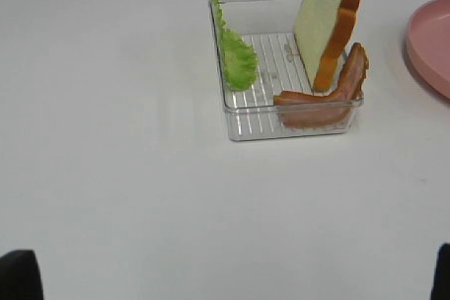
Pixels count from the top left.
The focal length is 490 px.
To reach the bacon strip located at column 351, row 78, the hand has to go right.
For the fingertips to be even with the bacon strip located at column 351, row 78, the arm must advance 36 cm.
